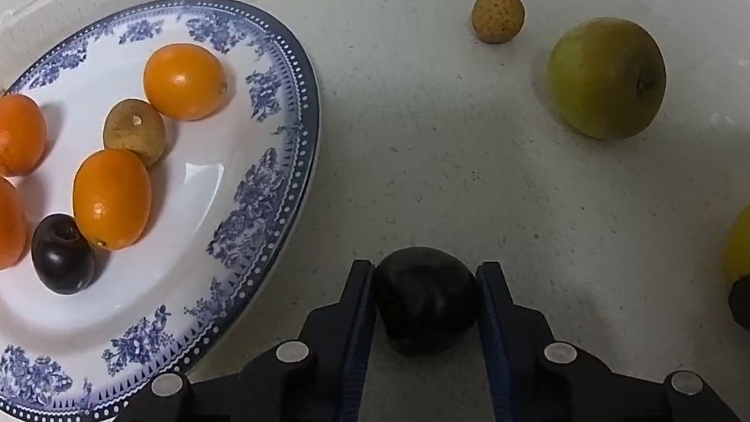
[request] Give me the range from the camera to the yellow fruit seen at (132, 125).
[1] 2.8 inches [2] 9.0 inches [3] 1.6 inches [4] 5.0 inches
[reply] 4
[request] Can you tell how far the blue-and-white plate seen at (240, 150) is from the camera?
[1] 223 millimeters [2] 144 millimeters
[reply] 2
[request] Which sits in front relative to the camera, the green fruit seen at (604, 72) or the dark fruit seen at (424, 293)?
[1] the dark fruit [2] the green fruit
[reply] 1
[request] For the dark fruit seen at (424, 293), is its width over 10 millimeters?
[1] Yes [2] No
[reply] 1
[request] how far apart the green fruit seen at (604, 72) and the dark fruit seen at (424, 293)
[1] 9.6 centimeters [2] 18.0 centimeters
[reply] 1
